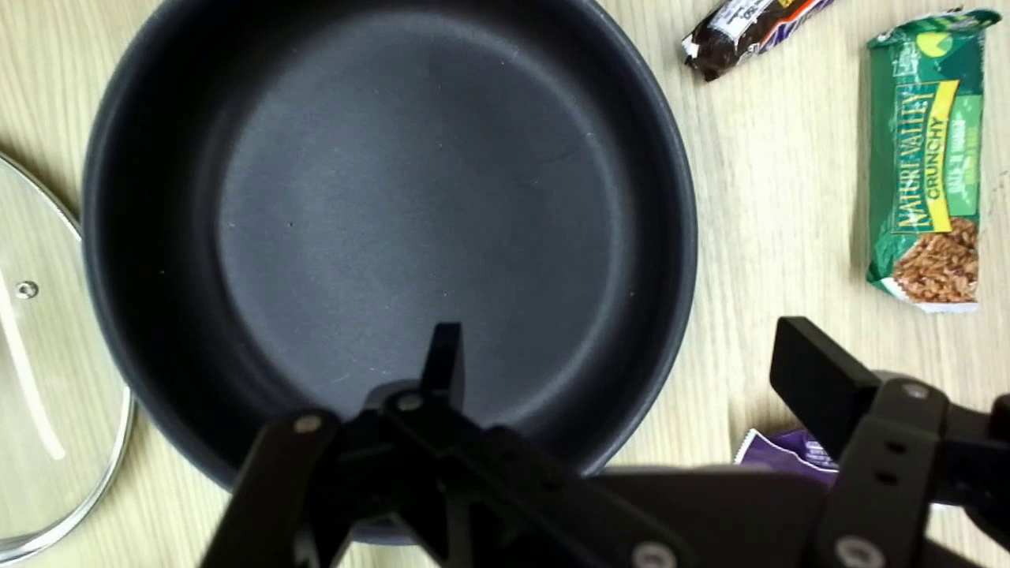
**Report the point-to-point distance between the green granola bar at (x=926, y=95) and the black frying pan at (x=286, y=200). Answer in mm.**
About 314 millimetres

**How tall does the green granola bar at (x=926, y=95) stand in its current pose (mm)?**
About 25 millimetres

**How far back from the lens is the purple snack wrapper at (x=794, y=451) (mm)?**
About 281 millimetres

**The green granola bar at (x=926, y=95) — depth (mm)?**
About 254 millimetres

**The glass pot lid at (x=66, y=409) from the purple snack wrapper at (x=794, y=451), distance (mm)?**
About 416 millimetres

